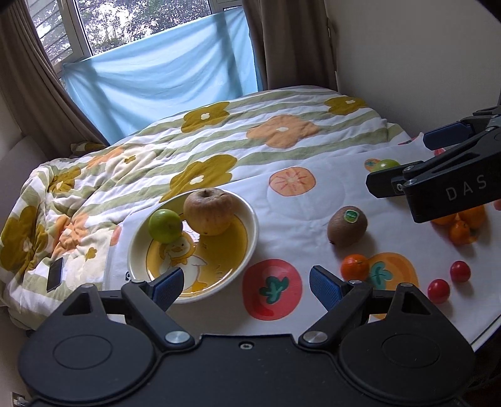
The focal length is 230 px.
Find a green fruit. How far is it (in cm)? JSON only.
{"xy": [165, 225], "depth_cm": 32.8}
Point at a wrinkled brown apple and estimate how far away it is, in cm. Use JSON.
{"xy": [209, 211], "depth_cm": 30.3}
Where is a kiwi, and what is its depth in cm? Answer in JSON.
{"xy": [348, 226], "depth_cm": 27.8}
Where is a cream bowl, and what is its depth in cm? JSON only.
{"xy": [135, 250], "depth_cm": 32.6}
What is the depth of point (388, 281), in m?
0.247
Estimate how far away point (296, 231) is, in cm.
33.1
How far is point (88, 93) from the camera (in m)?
1.164
